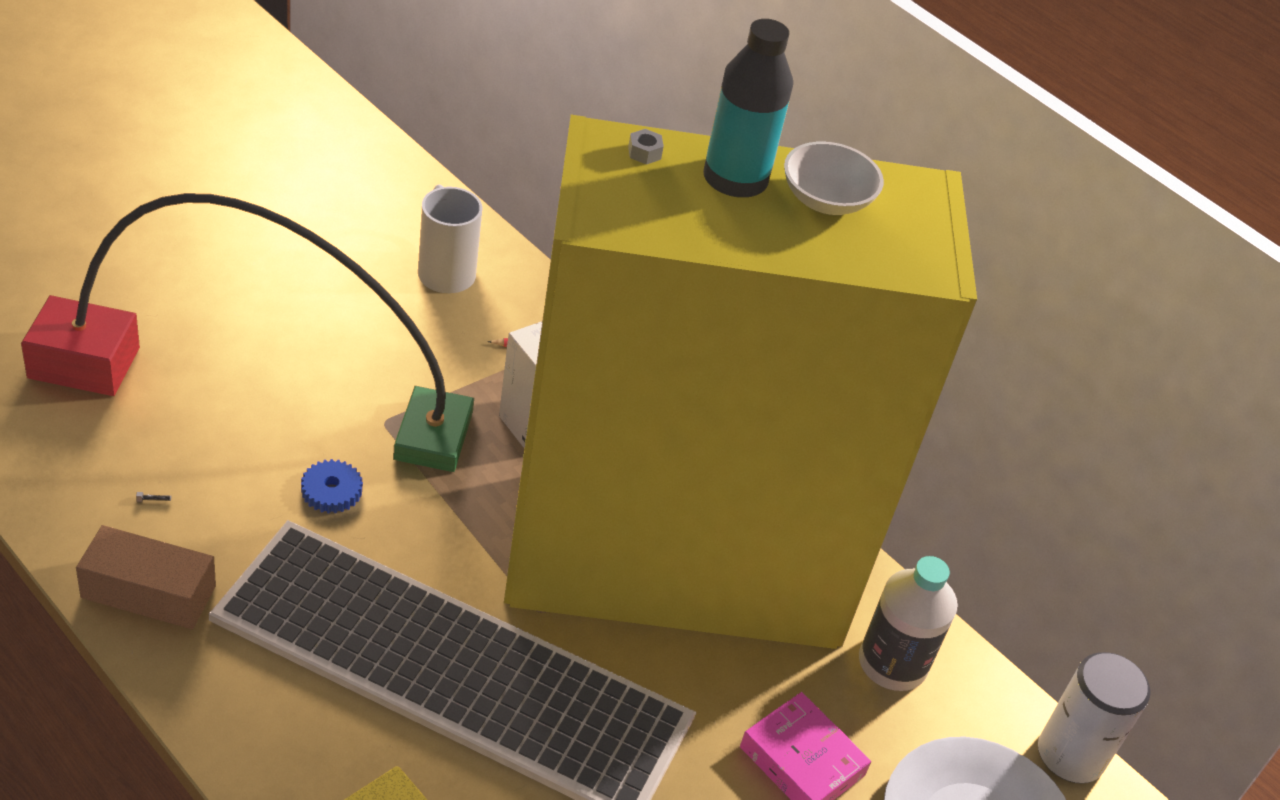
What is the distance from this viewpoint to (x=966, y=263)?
4.372 feet

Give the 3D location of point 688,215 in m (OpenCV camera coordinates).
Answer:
(0.038, -0.145, 1.326)

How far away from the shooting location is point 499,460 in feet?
5.690

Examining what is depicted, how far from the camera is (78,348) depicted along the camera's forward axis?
66.35 inches

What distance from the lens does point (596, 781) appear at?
1471mm

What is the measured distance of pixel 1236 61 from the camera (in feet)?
13.334

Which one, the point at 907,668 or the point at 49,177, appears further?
the point at 49,177

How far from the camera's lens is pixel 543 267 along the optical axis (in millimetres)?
1948

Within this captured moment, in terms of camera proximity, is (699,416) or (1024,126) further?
(1024,126)

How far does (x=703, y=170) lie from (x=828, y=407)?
22.0cm

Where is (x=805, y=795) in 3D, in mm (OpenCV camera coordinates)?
(145, 347, 1483)

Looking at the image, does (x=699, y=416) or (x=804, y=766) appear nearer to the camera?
(x=699, y=416)

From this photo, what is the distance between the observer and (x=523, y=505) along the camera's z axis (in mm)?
1507

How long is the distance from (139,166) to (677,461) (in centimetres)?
86.9

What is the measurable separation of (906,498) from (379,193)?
0.785m

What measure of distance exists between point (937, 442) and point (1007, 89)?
19.66 inches

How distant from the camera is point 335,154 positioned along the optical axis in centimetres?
203.6
